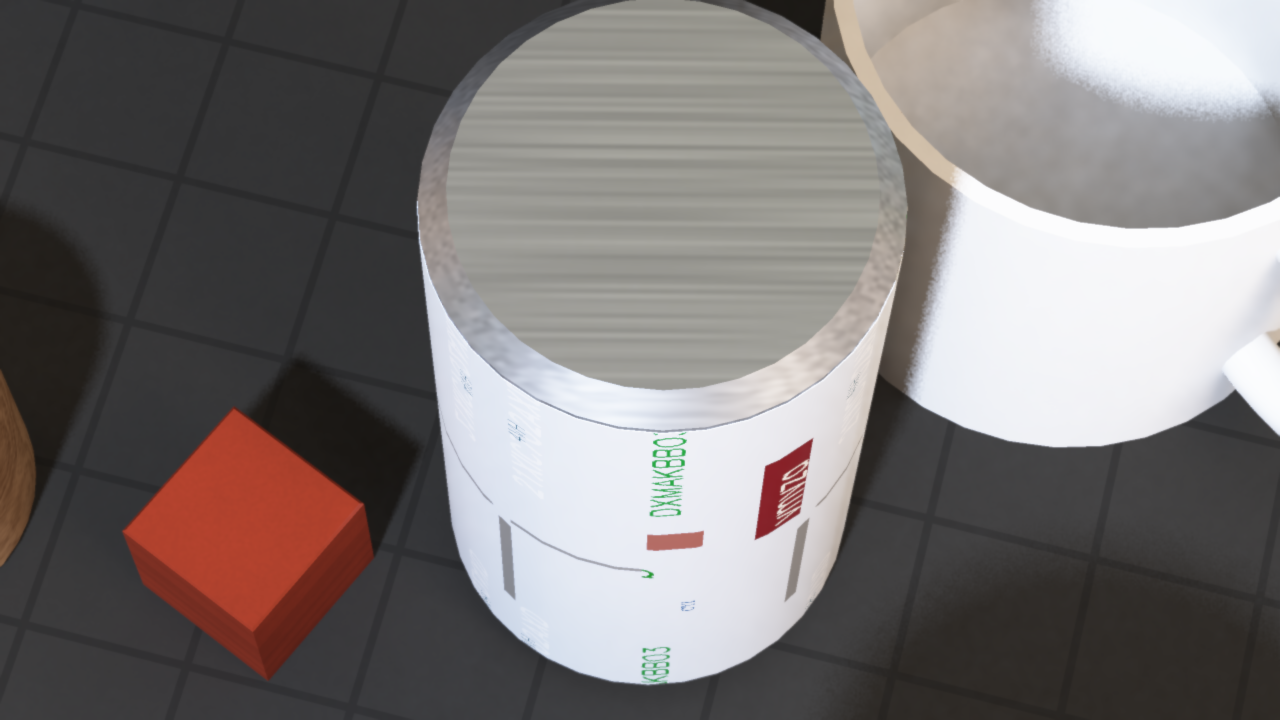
**Question:** Guess how far the spot at pixel (1003, 715) is from the lens.
a. 53.0 cm
b. 29.6 cm
**Answer:** a

**Question:** Depth-wise, which is further back, the can @ (656, 326) or the cube @ (250, 542)?
a. the cube
b. the can
**Answer:** a

**Question:** What's the range from the camera to the spot at pixel (812, 26)?
a. 57.9 cm
b. 38.8 cm
**Answer:** a

**Question:** So how far away from us is the spot at pixel (620, 449) in this picture?
a. 89.9 cm
b. 42.9 cm
**Answer:** b

**Question:** Distance from the spot at pixel (1137, 282) to the cube @ (250, 542)?
a. 14.5 cm
b. 21.0 cm
c. 10.0 cm
**Answer:** a

